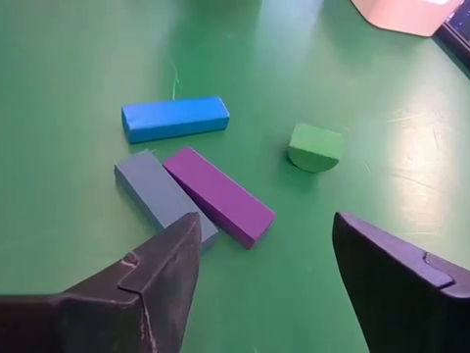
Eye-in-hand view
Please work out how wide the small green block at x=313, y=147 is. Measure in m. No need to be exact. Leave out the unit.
0.04
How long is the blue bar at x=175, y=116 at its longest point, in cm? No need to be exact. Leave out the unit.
8
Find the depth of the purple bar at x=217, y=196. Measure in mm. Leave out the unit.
195
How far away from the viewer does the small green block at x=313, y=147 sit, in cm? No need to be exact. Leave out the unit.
24
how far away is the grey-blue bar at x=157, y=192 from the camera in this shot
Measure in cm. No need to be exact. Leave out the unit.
19
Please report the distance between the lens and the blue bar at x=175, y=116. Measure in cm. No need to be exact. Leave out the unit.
23
